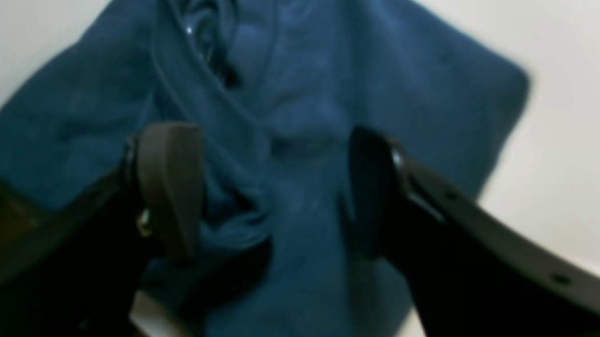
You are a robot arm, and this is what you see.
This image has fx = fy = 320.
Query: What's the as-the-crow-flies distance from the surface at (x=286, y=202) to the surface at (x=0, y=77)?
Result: roughly 0.168 m
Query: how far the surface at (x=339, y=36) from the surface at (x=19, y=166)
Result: roughly 0.166 m
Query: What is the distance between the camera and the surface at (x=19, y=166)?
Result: roughly 0.141 m
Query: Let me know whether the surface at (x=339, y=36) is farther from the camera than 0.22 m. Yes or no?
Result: no
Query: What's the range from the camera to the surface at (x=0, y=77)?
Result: roughly 0.157 m
